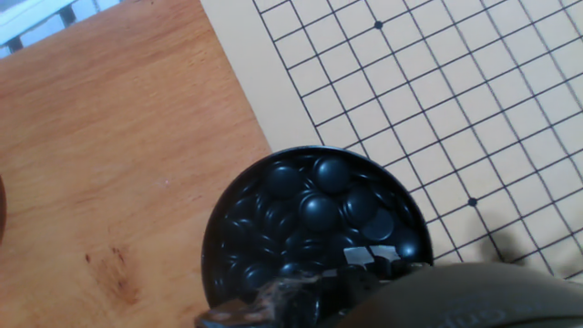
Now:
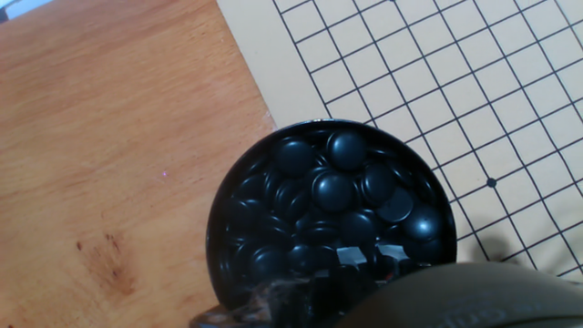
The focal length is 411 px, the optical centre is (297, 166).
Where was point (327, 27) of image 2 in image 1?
[317, 54]
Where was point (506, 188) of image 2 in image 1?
[486, 207]
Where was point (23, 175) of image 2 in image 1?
[36, 192]
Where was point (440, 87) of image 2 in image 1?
[424, 111]
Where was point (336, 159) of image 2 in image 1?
[322, 183]
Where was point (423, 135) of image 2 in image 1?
[407, 156]
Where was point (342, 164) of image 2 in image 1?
[328, 187]
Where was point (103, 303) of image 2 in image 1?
[109, 312]
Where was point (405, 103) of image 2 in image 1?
[391, 126]
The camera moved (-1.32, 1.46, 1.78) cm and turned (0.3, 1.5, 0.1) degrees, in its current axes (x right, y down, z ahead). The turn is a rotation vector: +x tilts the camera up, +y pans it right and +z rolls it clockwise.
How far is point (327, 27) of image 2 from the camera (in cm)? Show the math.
Match in image 1: (317, 54)
Lens distortion: small
Without the rotation = (317, 54) rotated by (-0.3, -1.5, -0.1) degrees = (306, 56)
Disparity in y = 56 - 27 = 29 px
Pixels from centre = 56 - 166 = -110 px
Depth = (focal length × move down - pixels from centre × move ahead) / disparity = (411 × 1.46 - (-110) × 1.78) / 29 = (600.06 - (-195.8)) / 29 = 795.86 / 29 = 27.4 cm
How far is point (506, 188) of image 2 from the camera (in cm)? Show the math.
Match in image 1: (486, 207)
Lens distortion: small
Without the rotation = (486, 207) rotated by (-0.3, -1.5, -0.1) degrees = (473, 208)
Disparity in x = 473 - 506 = -33 px
Pixels from centre = 473 - 297 = 176 px
Depth = (focal length × move right - pixels from centre × move ahead) / disparity = (411 × (-1.32) - 176 × 1.78) / (-33) = (-542.52 - 313.28) / (-33) = -855.8 / (-33) = 25.9 cm
